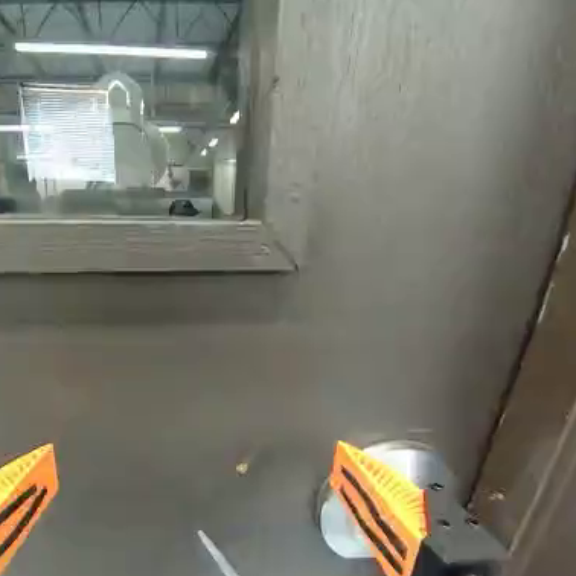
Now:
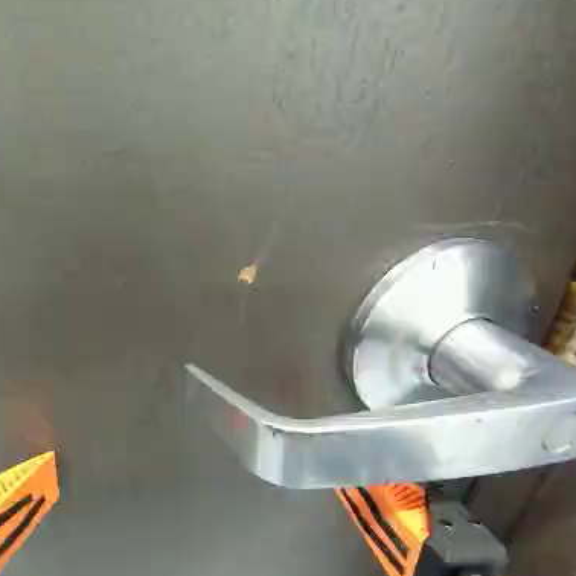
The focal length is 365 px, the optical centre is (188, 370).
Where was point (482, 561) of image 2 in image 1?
on the gripper
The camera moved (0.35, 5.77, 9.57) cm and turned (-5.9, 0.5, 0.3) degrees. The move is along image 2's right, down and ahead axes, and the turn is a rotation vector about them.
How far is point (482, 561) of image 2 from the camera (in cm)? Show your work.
Match in image 1: it moves with the camera, so can't triangulate
Depth by eye ≈ 10.5 cm
